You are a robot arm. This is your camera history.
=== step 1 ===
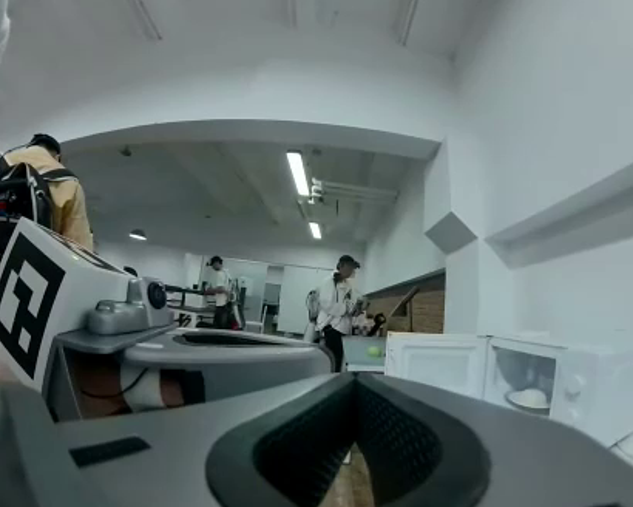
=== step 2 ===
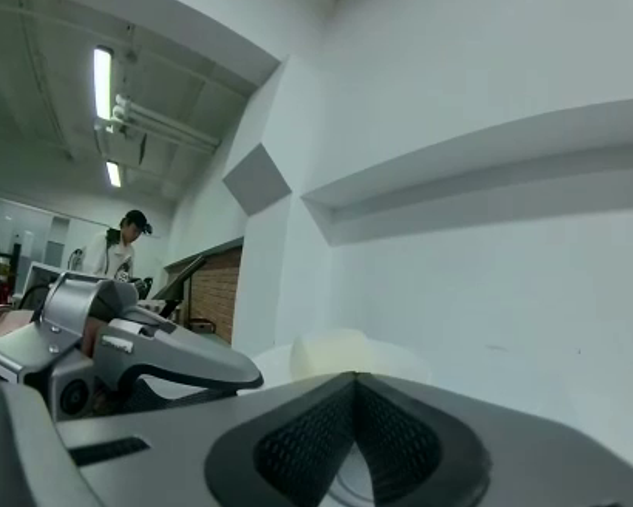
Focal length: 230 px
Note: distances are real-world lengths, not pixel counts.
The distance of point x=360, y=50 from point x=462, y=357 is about 1.17 metres.
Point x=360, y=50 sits 0.79 metres from the camera.
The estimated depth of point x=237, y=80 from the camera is 2.22 metres.
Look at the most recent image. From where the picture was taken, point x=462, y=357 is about 0.45 metres away.
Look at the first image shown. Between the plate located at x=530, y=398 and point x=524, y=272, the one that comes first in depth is the plate located at x=530, y=398.
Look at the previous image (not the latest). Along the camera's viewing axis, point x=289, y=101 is 1.42 metres out.
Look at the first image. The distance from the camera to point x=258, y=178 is 4.66 metres.
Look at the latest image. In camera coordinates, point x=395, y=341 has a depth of 0.60 metres.
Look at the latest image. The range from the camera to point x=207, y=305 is 2.29 metres.
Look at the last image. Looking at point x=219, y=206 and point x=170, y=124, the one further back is point x=170, y=124.
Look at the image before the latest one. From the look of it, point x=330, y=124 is 1.36 metres from the camera.
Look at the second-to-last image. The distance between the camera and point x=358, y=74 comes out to 1.44 metres.
